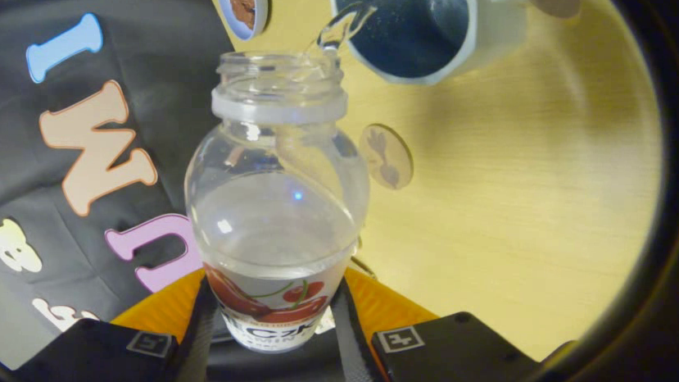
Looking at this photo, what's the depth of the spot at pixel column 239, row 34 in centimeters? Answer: ~39.4 centimeters
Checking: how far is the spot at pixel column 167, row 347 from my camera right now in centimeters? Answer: ~5.8 centimeters
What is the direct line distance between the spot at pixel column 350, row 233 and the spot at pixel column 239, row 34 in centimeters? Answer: ~49.7 centimeters
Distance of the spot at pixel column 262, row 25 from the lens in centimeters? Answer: ~34.4 centimeters
